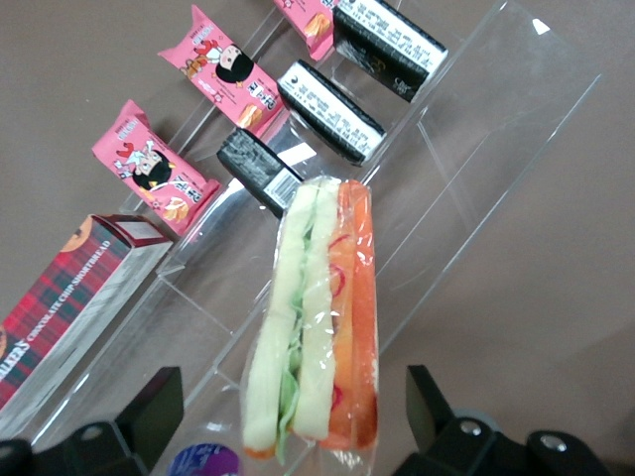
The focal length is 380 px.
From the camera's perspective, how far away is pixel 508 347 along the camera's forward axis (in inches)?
15.01

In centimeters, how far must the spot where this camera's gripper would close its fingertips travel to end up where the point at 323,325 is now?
2.1

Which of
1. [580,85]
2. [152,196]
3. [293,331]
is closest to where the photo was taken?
[293,331]

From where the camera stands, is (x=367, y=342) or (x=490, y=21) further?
(x=490, y=21)

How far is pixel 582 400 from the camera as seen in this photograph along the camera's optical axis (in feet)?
1.249

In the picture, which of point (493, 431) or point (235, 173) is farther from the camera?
point (235, 173)

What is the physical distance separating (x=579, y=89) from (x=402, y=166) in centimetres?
19.2

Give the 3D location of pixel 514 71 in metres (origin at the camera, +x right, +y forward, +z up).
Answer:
(0.191, 0.376, 0.166)

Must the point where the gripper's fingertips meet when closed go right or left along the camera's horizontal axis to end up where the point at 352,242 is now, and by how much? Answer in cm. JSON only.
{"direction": "right", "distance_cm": 2.5}

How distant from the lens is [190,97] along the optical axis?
1.259ft

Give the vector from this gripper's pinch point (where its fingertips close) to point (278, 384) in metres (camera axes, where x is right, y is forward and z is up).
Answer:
(-0.006, -0.016, 0.000)

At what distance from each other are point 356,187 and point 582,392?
34.7 cm

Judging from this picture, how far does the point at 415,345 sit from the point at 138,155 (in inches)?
12.24

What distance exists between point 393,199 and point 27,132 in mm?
379

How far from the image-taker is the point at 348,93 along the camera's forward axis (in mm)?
377

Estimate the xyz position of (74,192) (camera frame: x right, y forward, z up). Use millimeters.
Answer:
(-252, 387, 47)

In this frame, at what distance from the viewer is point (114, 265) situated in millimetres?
275

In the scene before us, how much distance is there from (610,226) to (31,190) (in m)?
0.587

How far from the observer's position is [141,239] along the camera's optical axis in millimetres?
297

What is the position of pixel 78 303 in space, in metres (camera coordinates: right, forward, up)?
(-0.177, 0.276, -0.048)

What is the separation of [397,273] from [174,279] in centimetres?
22.3

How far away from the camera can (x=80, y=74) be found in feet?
1.263

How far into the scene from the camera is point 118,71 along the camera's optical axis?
38.4 cm

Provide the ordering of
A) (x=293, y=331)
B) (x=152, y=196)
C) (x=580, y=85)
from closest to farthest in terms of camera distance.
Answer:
(x=293, y=331), (x=152, y=196), (x=580, y=85)

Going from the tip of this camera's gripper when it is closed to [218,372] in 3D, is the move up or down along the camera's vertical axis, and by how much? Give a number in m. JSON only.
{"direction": "down", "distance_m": 0.081}

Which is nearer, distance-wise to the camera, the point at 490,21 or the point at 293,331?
the point at 293,331

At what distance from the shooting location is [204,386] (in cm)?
38.3
